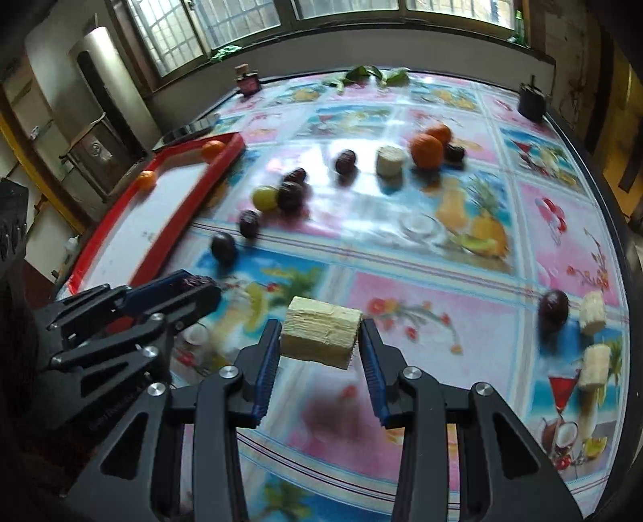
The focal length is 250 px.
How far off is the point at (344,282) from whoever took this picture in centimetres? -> 17.3 centimetres
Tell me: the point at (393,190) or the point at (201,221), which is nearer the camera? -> The point at (393,190)
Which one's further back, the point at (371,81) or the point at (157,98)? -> The point at (157,98)
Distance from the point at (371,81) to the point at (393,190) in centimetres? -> 36.2 centimetres
